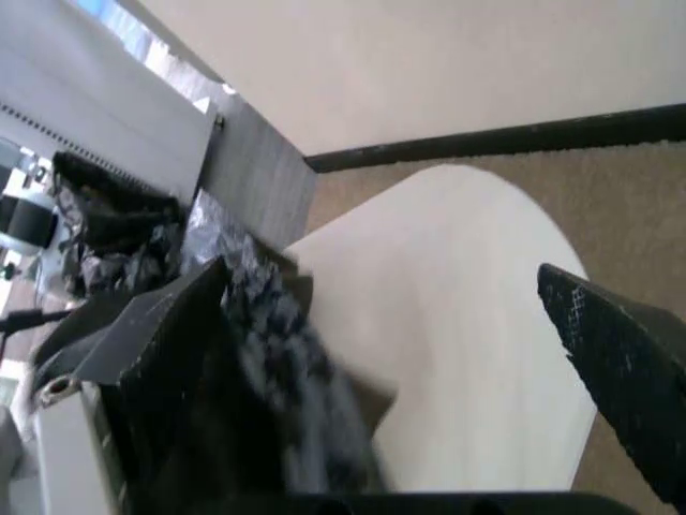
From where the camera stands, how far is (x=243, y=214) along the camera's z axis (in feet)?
3.777

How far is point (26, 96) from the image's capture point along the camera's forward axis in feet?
3.128

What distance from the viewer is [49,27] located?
0.977m

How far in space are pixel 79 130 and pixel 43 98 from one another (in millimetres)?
99

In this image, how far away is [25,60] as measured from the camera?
0.942 meters

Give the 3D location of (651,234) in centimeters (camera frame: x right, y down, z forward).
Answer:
(40.4, -2.4, 45.0)

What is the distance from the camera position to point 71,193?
105.9 cm

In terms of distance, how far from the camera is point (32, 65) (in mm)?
954

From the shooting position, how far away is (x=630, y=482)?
1.340ft

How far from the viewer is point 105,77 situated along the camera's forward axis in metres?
1.089

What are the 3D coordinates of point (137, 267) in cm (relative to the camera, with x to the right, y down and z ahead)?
(-60.2, 1.9, 102.5)

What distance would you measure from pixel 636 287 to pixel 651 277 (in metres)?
0.017

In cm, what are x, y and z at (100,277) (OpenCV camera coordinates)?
(-77.1, 4.3, 110.4)

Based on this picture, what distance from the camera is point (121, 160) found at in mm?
1132
